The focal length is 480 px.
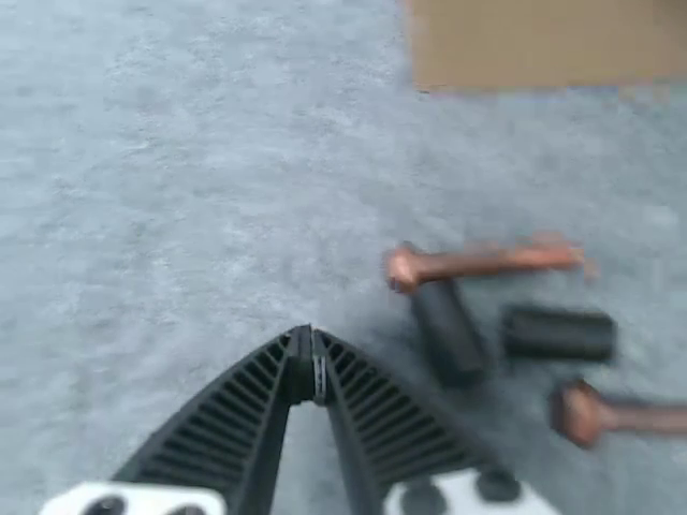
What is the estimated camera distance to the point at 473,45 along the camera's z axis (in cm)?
21.5

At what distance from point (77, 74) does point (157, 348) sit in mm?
167

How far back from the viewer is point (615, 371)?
170 millimetres

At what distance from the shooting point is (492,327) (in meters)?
0.18

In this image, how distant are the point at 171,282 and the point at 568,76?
20.0cm

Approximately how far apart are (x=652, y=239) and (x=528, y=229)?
0.154 feet

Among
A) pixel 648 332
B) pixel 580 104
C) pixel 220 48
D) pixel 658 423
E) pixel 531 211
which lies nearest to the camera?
pixel 658 423

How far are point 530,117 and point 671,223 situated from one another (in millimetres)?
74

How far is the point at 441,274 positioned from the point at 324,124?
0.10m

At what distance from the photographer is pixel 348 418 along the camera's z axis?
9.4 centimetres

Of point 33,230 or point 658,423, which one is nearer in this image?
point 658,423

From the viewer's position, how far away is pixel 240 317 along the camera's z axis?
0.622 ft

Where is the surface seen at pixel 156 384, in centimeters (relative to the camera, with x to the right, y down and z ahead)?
(-6.8, 4.7, 17.9)

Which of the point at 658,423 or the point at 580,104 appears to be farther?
the point at 580,104

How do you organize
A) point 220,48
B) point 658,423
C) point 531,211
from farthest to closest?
point 220,48 → point 531,211 → point 658,423

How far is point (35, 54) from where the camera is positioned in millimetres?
271

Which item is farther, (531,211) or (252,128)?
(252,128)

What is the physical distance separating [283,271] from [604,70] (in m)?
0.17

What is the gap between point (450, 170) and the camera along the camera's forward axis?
21.4cm

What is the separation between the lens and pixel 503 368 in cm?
17.3

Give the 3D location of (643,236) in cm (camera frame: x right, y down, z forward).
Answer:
(11.9, -0.8, 19.2)

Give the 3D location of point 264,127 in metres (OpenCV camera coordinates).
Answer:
(-0.037, -0.063, 0.233)

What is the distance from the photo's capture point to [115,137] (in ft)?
0.78
